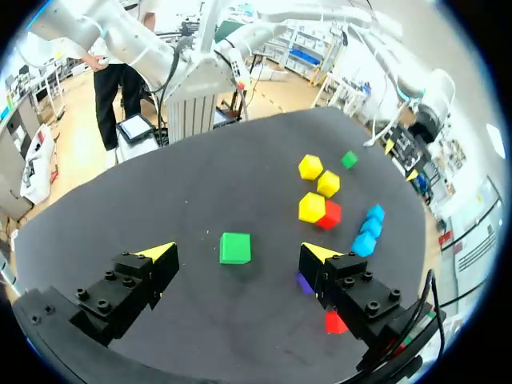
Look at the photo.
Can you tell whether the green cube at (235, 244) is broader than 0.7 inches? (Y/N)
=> Y
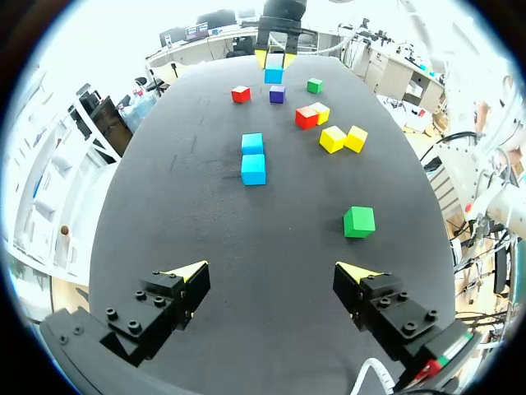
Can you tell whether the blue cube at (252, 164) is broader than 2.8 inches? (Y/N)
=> N
